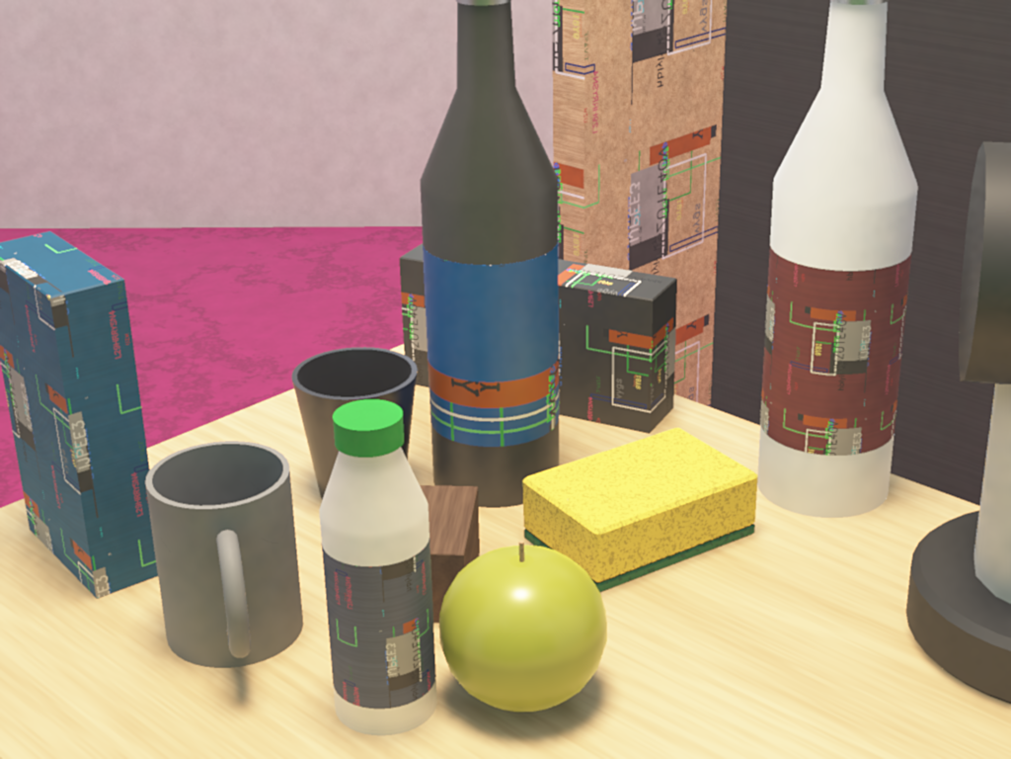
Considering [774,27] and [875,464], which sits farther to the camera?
[774,27]

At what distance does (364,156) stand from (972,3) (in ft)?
10.131

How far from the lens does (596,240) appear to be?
105.24 inches

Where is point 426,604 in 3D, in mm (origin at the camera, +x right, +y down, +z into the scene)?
(-36, 101, 694)

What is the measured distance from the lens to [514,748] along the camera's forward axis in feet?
2.289

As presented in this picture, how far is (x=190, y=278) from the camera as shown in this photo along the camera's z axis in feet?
12.732

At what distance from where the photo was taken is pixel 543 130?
13.373 feet

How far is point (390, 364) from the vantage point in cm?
91.1

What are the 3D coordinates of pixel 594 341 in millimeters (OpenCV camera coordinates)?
(56, -24, 969)

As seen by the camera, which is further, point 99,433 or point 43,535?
point 43,535

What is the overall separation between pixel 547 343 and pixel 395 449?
22.5cm

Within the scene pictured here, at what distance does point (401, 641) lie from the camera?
0.689 m

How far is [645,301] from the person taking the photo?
0.941 meters

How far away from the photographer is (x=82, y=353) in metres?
0.764

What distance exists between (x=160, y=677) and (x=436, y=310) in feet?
0.816

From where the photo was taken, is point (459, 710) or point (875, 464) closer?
point (459, 710)

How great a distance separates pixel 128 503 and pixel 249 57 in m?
3.374
